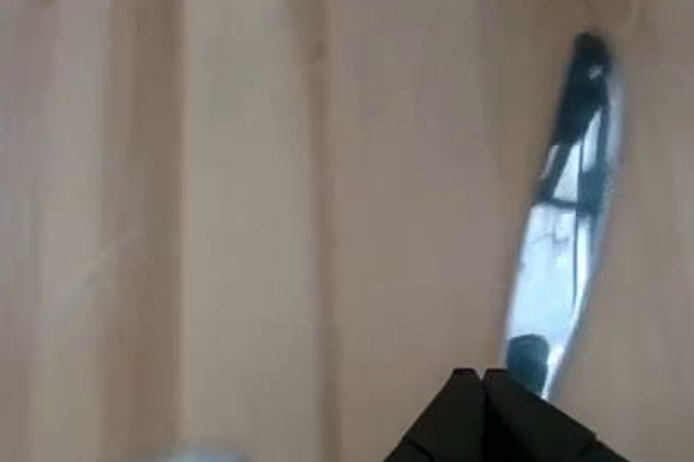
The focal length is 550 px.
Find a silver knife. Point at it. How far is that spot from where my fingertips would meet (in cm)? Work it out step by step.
Where the fingertips would meet: at (481, 386), depth ≈ 10.9 cm
Silver knife: at (568, 218), depth ≈ 14.6 cm
Ahead = object depth - fingertip depth = 14.6 - 10.9 = 3.7 cm
Right of the fingertips ≈ 2.6 cm
Down from the fingertips ≈ -3.8 cm
Straight-line distance = √(ahead² + right² + down²) = √(3.7² + 2.6² + (-3.8)²) = 5.9 cm
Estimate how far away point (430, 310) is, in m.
0.148
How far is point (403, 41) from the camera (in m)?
0.161
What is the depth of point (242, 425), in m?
0.150
